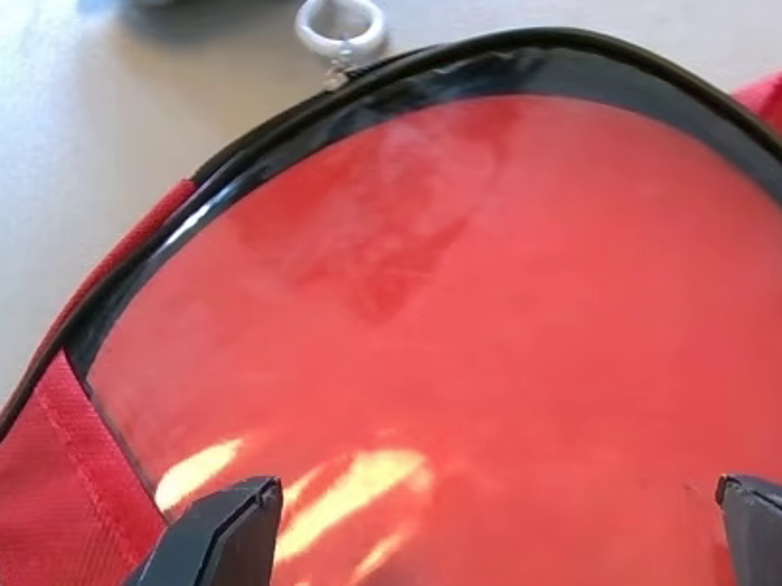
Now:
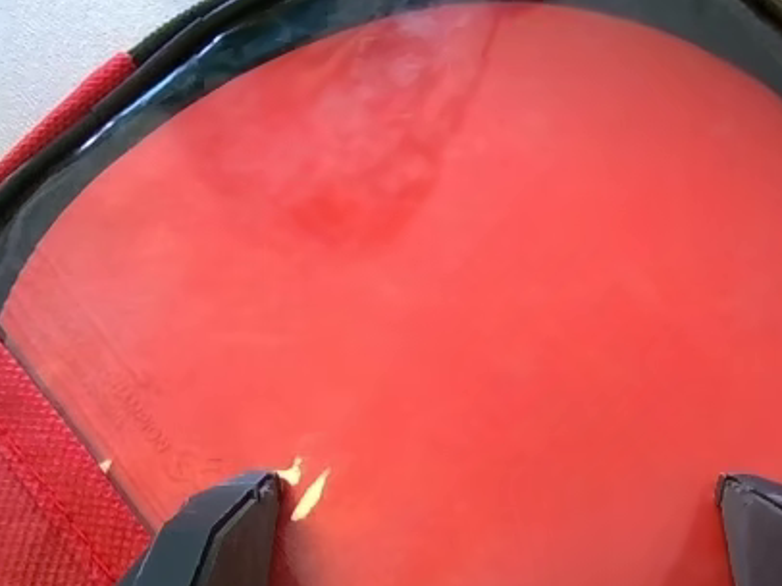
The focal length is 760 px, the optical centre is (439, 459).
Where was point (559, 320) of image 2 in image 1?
[496, 370]
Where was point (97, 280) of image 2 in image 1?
[155, 349]
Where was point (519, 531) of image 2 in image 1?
[450, 540]
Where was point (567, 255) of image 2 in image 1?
[507, 317]
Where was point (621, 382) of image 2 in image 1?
[544, 420]
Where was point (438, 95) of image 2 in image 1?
[417, 194]
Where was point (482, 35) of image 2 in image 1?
[458, 142]
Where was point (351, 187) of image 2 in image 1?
[343, 271]
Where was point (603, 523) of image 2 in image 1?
[520, 535]
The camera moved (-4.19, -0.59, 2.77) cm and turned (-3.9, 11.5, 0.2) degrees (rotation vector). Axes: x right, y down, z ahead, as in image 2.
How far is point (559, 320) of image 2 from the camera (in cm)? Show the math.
Same point in image 1: (496, 370)
Lens distortion: small
Corrected for the turn = (496, 370) rotated by (3.9, -11.5, -0.2) degrees = (342, 316)
Shift in x = 342 - 559 = -217 px
Pixels from centre = 342 - 439 = -97 px
Depth = (focal length × move right - pixels from centre × move ahead) / shift = (760 × (-4.19) - (-97) × 2.77) / (-217) = (-3184.4 - (-268.69)) / (-217) = -2915.71 / (-217) = 13.4 cm
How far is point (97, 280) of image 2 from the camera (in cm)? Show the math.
Same point in image 1: (155, 349)
Lens distortion: small
Corrected for the turn = (155, 349) rotated by (3.9, -11.5, -0.2) degrees = (-42, 282)
Shift in x = -42 - 97 = -139 px
Pixels from centre = -42 - 439 = -481 px
Depth = (focal length × move right - pixels from centre × move ahead) / shift = (760 × (-4.19) - (-481) × 2.77) / (-139) = (-3184.4 - (-1332.37)) / (-139) = -1852.03 / (-139) = 13.3 cm
